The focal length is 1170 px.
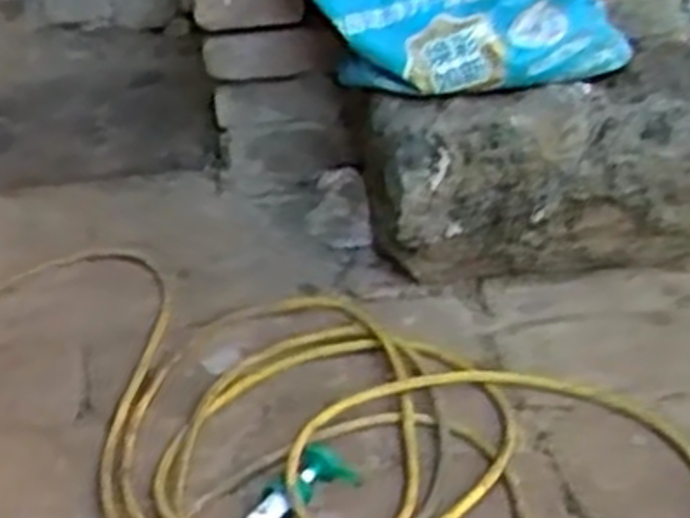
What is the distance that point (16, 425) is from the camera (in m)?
0.996

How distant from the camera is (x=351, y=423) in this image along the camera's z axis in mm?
965

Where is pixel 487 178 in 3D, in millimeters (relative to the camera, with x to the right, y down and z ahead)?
(126, -72, 1049)

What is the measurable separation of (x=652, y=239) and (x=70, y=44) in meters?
0.911

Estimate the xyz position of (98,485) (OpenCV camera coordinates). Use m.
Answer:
(-0.195, 0.180, 0.922)

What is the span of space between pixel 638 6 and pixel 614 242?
240 mm

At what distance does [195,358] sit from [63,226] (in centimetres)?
33.9

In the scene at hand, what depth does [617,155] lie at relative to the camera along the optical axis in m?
1.059

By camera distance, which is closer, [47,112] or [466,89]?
[466,89]

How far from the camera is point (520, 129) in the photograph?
1.031 m

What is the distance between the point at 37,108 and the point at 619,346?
0.842m

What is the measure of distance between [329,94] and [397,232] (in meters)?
0.211

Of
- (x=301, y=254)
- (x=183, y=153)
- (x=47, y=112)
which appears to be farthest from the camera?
(x=47, y=112)

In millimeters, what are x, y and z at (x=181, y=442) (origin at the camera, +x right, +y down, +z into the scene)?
(-135, 151, 966)

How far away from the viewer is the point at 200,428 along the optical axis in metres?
0.996

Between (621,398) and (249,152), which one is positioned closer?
(621,398)

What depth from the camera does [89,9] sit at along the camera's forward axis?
1633 mm

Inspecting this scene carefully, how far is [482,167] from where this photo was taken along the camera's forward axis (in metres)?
1.041

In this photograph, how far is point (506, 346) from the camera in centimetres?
106.5

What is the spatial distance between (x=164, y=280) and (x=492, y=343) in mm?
339

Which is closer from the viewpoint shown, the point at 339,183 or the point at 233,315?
the point at 233,315

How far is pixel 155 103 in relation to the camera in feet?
4.873

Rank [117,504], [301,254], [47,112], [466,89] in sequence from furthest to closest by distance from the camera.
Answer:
1. [47,112]
2. [301,254]
3. [466,89]
4. [117,504]
